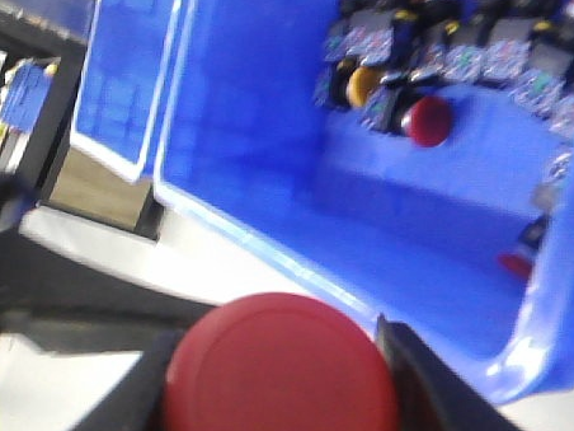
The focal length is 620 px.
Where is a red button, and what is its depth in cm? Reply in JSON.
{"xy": [281, 410], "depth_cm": 9.4}
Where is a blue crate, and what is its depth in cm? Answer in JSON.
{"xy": [391, 228], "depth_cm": 50.8}
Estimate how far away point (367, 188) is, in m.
0.545
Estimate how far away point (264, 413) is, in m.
0.094
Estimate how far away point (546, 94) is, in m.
0.369
